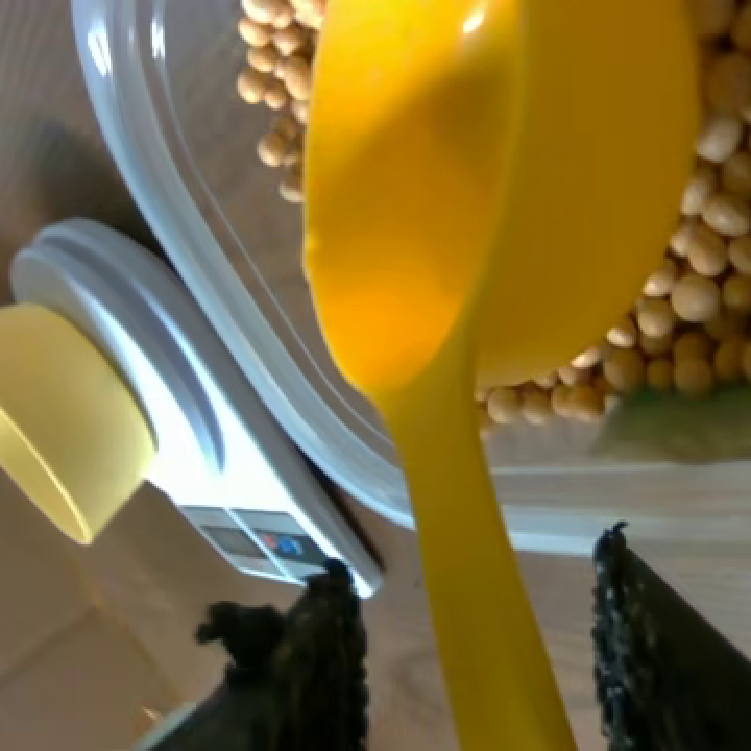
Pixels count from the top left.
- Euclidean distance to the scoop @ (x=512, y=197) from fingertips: 5.8 cm
